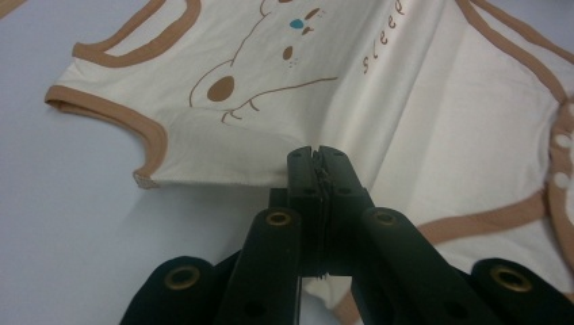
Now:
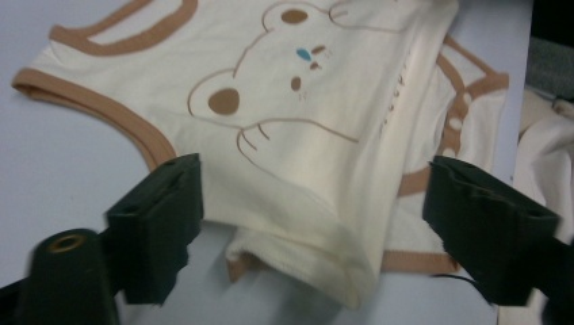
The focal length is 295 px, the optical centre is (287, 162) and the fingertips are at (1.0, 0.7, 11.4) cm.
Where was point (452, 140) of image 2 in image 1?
[562, 159]
